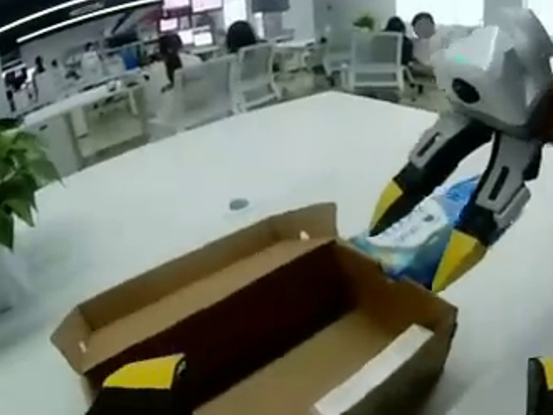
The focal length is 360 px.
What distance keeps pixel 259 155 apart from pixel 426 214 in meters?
0.501

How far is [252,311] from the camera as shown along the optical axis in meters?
0.332

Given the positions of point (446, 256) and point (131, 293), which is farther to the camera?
point (131, 293)

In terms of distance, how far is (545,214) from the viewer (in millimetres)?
466

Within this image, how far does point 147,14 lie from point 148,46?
4.378 feet

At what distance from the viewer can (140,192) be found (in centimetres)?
76.6

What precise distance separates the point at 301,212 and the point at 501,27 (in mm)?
308

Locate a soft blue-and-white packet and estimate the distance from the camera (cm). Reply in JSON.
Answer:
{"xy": [426, 232], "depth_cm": 37.9}

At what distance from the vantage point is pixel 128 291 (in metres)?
0.412

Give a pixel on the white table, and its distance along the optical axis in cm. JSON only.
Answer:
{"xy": [305, 148], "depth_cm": 83.6}

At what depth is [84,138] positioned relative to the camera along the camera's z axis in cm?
446.5

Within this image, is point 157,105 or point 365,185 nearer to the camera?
point 365,185

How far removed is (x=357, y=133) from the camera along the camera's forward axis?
885mm

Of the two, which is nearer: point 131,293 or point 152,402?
point 152,402

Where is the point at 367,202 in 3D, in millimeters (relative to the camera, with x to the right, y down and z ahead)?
(152, -9, 585)

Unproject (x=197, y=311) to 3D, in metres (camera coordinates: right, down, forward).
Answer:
(-0.072, 0.089, 0.299)

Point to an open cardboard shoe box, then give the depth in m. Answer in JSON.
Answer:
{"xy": [263, 341], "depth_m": 0.349}

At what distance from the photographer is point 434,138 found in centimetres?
26.2

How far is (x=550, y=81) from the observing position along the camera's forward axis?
0.180m

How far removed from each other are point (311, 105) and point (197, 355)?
1.038 meters
